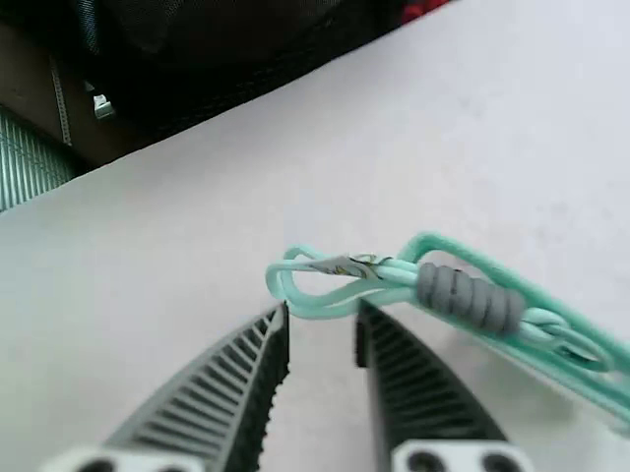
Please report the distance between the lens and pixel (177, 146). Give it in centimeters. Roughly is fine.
Maybe 47cm.
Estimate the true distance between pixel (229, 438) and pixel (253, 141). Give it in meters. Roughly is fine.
~0.39m
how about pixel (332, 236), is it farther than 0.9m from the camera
No
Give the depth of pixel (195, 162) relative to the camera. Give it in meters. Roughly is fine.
Approximately 0.46m.
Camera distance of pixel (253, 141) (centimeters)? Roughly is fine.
Approximately 45cm.
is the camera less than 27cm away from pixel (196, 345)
No
